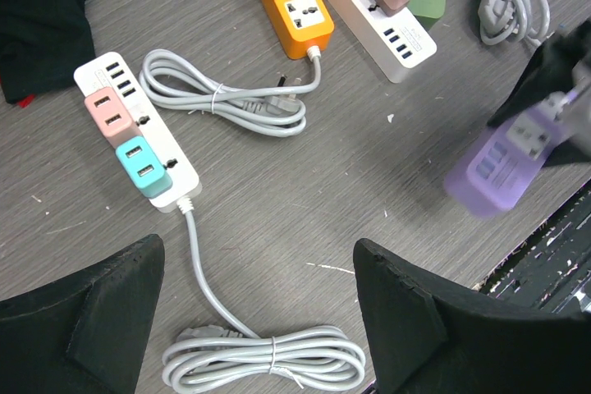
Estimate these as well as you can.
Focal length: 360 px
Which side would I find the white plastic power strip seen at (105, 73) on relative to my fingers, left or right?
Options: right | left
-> left
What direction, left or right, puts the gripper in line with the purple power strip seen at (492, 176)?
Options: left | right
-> right
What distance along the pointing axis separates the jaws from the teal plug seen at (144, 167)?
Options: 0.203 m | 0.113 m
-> 0.113 m
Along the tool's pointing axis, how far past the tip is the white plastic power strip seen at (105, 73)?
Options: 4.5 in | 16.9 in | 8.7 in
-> 8.7 in
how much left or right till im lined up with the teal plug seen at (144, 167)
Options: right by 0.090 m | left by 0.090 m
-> left by 0.090 m
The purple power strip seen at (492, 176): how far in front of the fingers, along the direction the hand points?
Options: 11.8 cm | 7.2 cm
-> 11.8 cm
